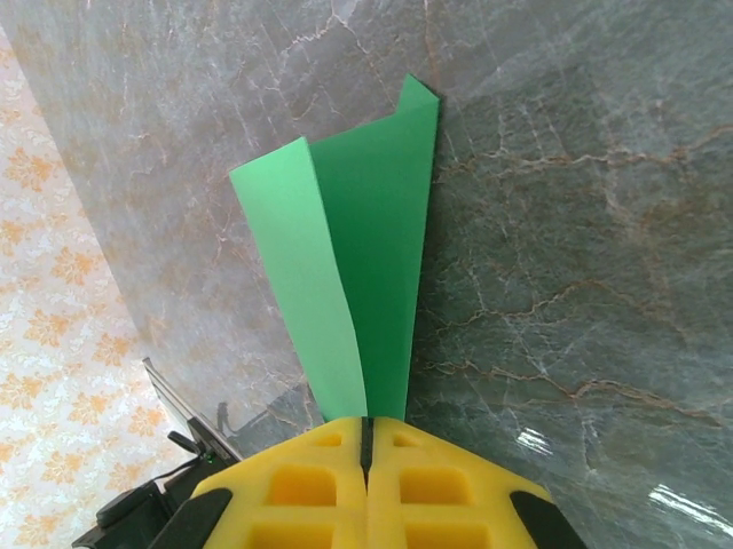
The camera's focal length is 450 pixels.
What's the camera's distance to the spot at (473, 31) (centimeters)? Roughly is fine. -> 10
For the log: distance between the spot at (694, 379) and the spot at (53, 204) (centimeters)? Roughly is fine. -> 75
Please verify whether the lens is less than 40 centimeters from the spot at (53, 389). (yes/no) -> No.
